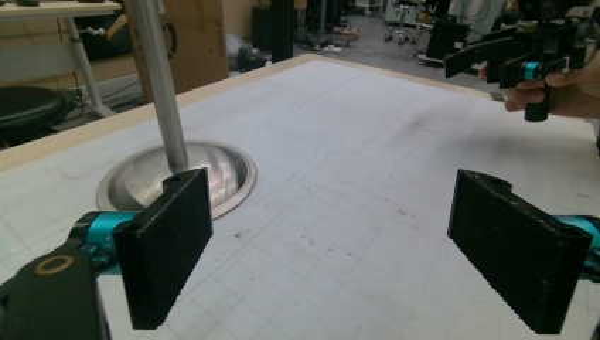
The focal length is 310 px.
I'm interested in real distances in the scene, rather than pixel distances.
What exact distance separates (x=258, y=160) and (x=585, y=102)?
378 mm

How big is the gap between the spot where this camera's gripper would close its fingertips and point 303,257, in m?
0.136

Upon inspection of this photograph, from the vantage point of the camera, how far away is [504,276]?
0.076 m

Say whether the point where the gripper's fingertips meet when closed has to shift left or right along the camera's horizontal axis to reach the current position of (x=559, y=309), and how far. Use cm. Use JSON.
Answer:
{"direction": "right", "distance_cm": 4.5}

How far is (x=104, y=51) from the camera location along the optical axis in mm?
2231

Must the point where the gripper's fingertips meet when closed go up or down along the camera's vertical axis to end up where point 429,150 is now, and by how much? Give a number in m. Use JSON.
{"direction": "up", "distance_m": 0.031}

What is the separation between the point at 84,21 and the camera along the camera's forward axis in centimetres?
183.5

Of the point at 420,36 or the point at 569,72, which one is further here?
the point at 420,36

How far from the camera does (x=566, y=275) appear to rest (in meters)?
0.062

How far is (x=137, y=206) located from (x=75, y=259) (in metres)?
0.224

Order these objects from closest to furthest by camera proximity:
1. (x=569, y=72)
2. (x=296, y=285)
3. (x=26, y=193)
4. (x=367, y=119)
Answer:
(x=296, y=285), (x=26, y=193), (x=569, y=72), (x=367, y=119)

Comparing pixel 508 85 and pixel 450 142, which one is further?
pixel 450 142

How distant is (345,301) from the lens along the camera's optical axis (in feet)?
0.678

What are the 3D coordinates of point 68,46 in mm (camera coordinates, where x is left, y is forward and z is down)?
(1178, 1548, -630)

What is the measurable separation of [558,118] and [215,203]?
0.538 meters

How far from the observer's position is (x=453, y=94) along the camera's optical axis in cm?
55.0

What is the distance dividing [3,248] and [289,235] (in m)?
0.215

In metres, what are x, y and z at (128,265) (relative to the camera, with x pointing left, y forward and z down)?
(0.037, 0.065, 0.020)

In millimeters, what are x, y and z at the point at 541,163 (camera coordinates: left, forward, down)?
(-288, 364, -8)

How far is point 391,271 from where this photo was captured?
22.8 cm

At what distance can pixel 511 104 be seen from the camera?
380mm

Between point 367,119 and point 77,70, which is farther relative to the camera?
point 77,70

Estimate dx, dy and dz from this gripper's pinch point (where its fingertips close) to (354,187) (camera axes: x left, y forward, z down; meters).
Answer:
(-0.045, 0.196, 0.010)

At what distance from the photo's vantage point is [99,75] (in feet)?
7.462

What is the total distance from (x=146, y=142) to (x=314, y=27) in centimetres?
360.9

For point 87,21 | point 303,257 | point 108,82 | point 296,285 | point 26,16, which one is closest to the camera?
point 296,285

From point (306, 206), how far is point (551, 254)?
0.227 metres
